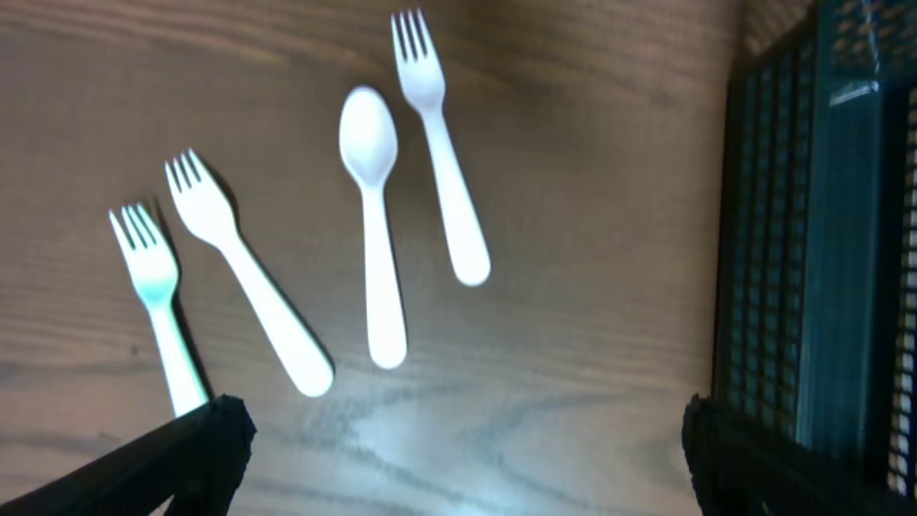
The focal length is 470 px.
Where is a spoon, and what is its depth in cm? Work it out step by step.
Pixel: (367, 136)
Opposite edges: (366, 86), (378, 365)
Apparent span = √((378 − 366)² + (365 − 86)²) = 279 px
Real span ≈ 16.4 cm
Depth = focal length × real span / apparent span = 470 × 16.4 / 279 = 27.6 cm
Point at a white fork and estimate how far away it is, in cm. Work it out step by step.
Pixel: (202, 202)
Opposite edges: (173, 160), (320, 394)
Apparent span = √((320 − 173)² + (394 − 160)²) = 276 px
Real span ≈ 16.1 cm
Depth = focal length × real span / apparent span = 470 × 16.1 / 276 = 27.4 cm
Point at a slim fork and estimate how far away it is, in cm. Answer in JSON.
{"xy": [145, 248], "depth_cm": 26.5}
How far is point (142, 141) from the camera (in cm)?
26.8
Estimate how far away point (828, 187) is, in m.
0.291
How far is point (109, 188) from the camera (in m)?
0.268
